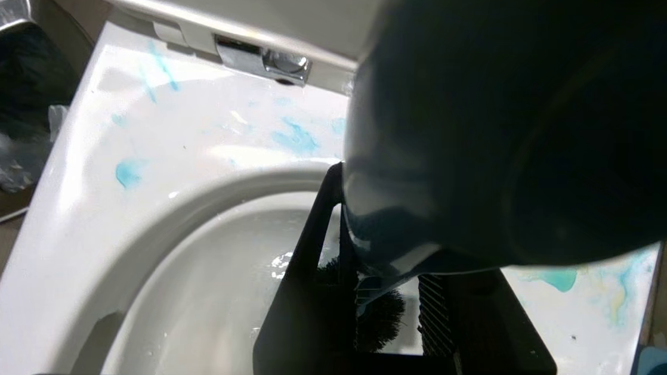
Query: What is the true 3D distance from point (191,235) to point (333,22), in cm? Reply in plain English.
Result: The real-world distance between point (191,235) and point (333,22) is approximately 18.7 centimeters.
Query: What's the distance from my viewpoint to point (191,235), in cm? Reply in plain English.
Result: The camera sees point (191,235) at a depth of 29.0 centimeters.
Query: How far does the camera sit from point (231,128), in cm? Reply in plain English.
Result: The z-distance from the camera to point (231,128) is 25.7 centimeters.
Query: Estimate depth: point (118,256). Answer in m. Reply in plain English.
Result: The distance from the camera to point (118,256) is 0.241 meters.
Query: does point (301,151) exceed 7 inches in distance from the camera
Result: yes
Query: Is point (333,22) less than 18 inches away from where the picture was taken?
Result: yes
